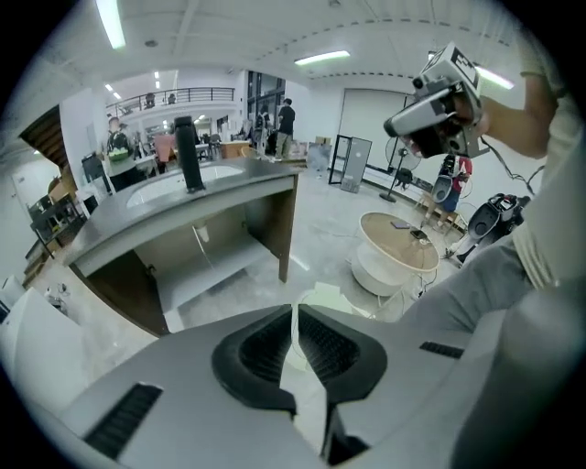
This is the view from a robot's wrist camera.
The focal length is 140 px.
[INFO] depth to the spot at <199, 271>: 29 in
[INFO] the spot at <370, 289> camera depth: 35 in
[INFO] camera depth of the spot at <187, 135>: 9 in
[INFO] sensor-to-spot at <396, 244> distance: 32 in
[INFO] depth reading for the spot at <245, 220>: 40 in
